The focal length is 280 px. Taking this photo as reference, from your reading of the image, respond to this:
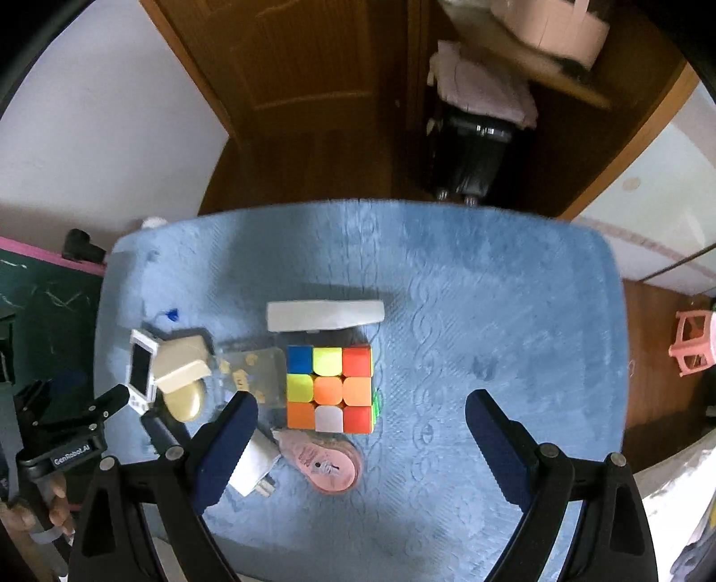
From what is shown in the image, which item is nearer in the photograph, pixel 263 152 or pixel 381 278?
pixel 381 278

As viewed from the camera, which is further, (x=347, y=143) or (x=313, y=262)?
(x=347, y=143)

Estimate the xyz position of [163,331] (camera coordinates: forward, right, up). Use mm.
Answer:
(235, -208, -17)

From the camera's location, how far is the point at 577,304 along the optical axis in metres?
0.20

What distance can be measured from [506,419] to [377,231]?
0.18 metres

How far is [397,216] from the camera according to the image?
0.23 meters

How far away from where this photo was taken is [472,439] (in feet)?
0.63

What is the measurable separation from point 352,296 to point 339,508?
0.18 meters

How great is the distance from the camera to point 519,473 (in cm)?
6.2

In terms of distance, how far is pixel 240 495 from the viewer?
0.659 ft

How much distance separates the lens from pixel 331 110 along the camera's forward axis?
924mm

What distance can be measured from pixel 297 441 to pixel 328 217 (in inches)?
7.47

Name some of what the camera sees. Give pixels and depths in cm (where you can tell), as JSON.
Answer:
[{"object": "white plug block", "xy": [254, 466], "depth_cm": 18.0}, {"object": "white bar", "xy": [324, 313], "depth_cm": 17.9}, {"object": "colour puzzle cube", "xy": [331, 387], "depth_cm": 16.0}, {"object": "pink stool", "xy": [693, 344]}]

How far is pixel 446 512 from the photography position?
183 mm

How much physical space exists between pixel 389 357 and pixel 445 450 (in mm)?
88

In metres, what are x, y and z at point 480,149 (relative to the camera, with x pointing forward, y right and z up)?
(0.624, 0.332, 0.468)

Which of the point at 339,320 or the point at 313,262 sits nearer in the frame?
the point at 339,320

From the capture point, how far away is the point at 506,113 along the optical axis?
0.47 meters
